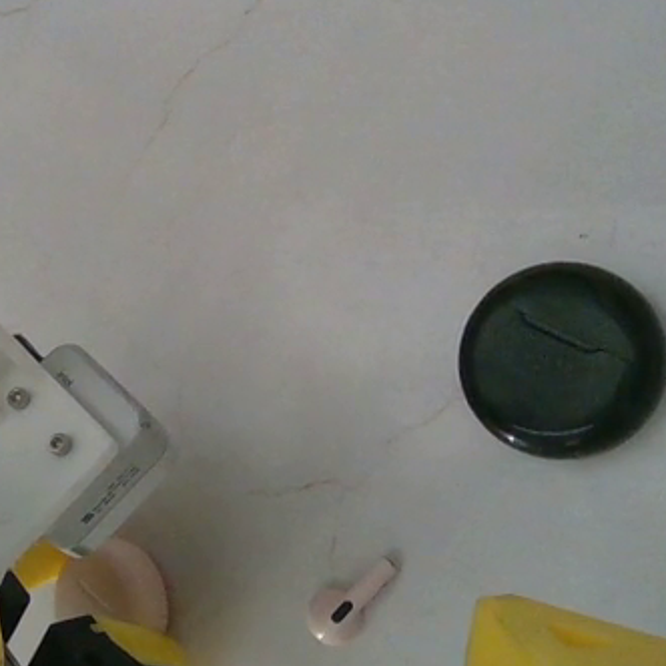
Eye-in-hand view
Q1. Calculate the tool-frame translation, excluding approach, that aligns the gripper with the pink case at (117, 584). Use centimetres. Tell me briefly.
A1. The gripper should go 4.0cm to the left and 12.7cm down.

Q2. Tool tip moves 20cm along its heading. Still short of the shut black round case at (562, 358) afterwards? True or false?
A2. false

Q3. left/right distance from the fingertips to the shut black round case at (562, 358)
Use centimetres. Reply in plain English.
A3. Roughly 7.9cm to the right for the shut black round case at (562, 358).

